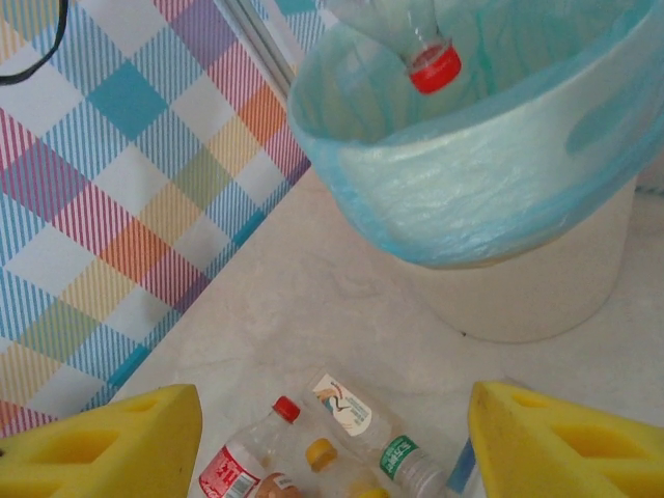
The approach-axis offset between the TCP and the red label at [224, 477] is 21.2 cm.
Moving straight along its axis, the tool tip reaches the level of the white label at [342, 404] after 23.9 cm.
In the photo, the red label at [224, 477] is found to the left of the gripper.
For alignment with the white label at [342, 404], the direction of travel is right.
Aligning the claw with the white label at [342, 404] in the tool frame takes 1.3 cm right and 25.5 cm down.
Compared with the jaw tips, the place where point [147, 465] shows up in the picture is lower.
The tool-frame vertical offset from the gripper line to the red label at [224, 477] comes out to 33.5 cm down.
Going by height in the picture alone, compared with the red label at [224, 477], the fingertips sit higher.
